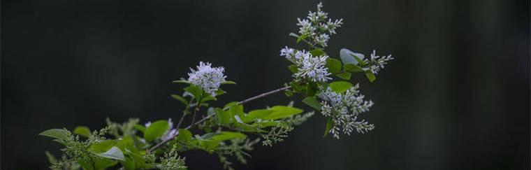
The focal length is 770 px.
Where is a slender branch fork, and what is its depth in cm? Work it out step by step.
Position in the image: (224, 108)
Endpoints: (147, 150), (290, 86)
Apparent size = sqrt((290 - 147)**2 + (150 - 86)**2) = 157 px
Actual size ~ 17.8 cm
Distance = focal length * actual size / apparent size = 770 * 17.8 / 157 = 87.3 cm
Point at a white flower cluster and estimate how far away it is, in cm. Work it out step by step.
Position in the image: (345, 110)
Endpoints: (321, 90), (369, 130)
Apparent size = sqrt((369 - 321)**2 + (130 - 90)**2) = 62 px
Actual size ~ 6.5 cm
Distance = focal length * actual size / apparent size = 770 * 6.5 / 62 = 80.7 cm
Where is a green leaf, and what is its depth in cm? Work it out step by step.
Position in the image: (282, 112)
Endpoints: (262, 117), (301, 109)
Apparent size = sqrt((301 - 262)**2 + (117 - 109)**2) = 40 px
Actual size ~ 4.6 cm
Distance = focal length * actual size / apparent size = 770 * 4.6 / 40 = 88.5 cm
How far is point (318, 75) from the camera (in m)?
0.788
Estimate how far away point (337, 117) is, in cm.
79.1
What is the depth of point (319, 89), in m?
0.817
